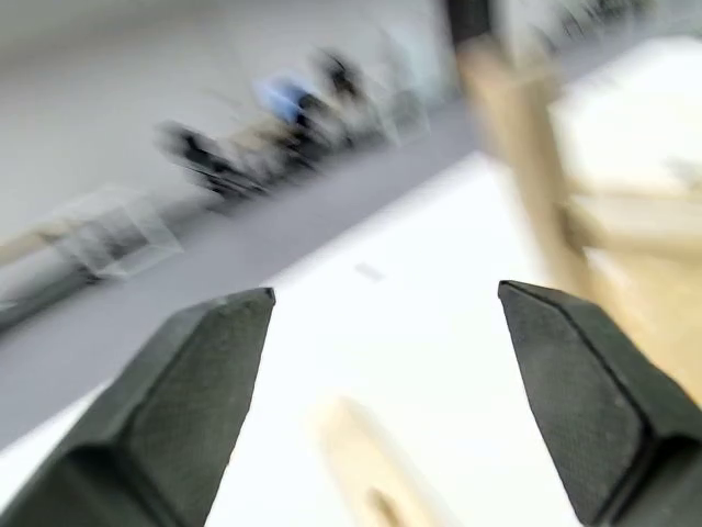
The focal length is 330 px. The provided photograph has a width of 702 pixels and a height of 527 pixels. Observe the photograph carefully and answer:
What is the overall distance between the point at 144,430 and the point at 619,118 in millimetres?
732

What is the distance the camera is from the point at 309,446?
274mm

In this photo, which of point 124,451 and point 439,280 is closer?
point 124,451

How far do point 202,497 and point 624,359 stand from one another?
0.281 feet

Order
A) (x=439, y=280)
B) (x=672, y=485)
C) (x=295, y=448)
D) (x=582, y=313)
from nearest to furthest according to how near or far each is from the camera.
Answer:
(x=672, y=485) → (x=582, y=313) → (x=295, y=448) → (x=439, y=280)

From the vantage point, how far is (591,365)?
0.062 meters

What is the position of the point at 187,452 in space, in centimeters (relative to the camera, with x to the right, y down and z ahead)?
(-3.4, 3.3, 6.4)

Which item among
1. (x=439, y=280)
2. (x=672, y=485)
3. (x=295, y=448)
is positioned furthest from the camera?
(x=439, y=280)

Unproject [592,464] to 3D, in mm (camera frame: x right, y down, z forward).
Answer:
(43, 35, 62)

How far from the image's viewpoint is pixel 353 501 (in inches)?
8.91

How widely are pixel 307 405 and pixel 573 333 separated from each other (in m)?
0.281

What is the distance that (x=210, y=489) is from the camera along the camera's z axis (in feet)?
0.227

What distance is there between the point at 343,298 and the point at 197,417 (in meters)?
0.366

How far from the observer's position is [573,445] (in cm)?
6.7

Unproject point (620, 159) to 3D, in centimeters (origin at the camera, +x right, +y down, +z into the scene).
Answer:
(35.0, -16.7, 45.7)

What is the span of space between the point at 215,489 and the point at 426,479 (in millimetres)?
195

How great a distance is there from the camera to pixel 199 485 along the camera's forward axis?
6.7 centimetres

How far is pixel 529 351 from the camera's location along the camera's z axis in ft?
0.281

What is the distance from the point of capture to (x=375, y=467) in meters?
0.242

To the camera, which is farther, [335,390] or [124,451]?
[335,390]

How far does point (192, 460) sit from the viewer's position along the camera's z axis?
2.55 inches
